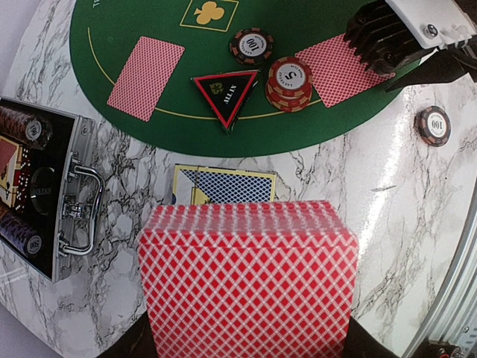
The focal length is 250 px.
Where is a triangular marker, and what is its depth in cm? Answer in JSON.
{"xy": [226, 91], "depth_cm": 22.0}
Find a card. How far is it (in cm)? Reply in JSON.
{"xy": [151, 63], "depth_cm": 23.8}
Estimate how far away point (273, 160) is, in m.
0.229
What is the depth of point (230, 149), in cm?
23.2
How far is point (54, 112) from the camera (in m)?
0.224
